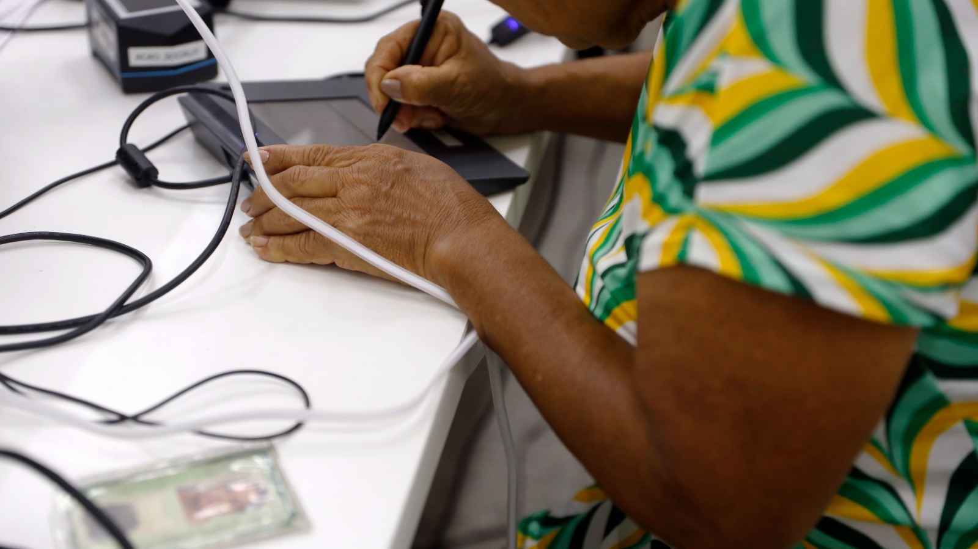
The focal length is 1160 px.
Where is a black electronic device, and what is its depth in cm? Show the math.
Pixel: (337, 127)
Edge pixels: (182, 98), (528, 174)
Size in the image = sqrt((528 - 182)^2 + (174 - 98)^2) = 354 px
Physical size ≈ 23.0 cm
Depth = focal length * physical size / size in the image = 1160 * 23.0 / 354 = 75.4 cm
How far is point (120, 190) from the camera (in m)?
0.697
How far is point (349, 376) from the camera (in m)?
0.575
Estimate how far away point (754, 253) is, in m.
0.481
